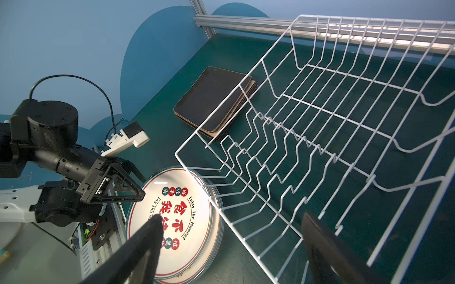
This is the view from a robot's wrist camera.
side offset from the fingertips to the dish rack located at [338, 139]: Right 21.8 centimetres
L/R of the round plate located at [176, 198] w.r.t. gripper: Left
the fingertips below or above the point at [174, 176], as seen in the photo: Below
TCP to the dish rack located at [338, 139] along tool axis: 21.8 centimetres
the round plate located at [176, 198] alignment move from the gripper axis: Left 12.7 centimetres, down 21.4 centimetres
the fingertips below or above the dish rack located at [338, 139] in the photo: Below
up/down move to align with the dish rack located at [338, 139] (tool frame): Down 6.5 centimetres
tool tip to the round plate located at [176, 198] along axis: 21.3 centimetres
